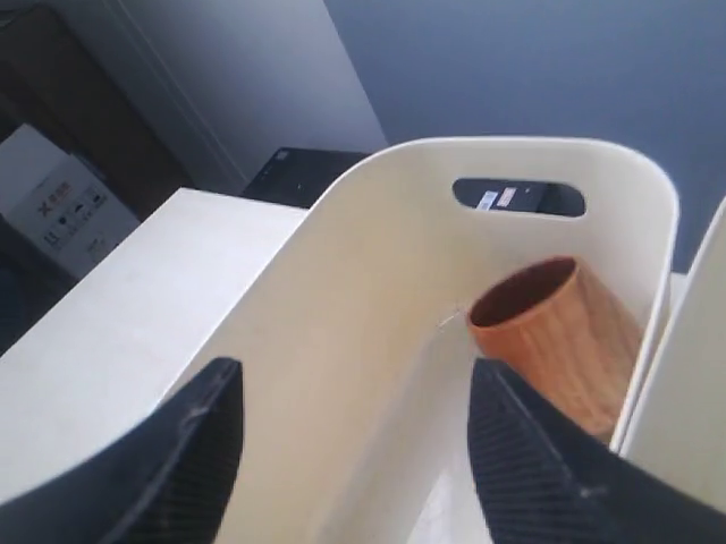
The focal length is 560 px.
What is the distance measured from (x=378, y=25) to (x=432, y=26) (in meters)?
0.09

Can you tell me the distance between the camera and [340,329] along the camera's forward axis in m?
0.34

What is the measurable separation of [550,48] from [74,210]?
43.91 inches

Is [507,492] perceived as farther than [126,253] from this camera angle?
No

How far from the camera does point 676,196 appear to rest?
216 millimetres

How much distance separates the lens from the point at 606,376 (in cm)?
25.9

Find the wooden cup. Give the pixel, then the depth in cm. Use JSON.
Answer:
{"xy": [563, 340], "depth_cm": 26.0}

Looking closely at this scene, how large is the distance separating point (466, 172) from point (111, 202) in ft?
4.17

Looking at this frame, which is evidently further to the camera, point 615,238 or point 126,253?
point 126,253

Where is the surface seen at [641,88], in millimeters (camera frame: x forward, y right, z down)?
(617, 306, -175)

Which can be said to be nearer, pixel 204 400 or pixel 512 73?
pixel 204 400

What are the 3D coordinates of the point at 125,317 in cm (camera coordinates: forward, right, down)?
(55.8, -23.4, 6.9)

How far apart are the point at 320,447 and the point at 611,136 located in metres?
0.55

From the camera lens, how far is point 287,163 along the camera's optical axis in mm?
1098

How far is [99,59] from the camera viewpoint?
1520 millimetres

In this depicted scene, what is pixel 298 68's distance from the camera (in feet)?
3.28

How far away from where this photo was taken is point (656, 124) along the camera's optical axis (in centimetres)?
63.8

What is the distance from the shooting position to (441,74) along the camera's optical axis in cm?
77.2
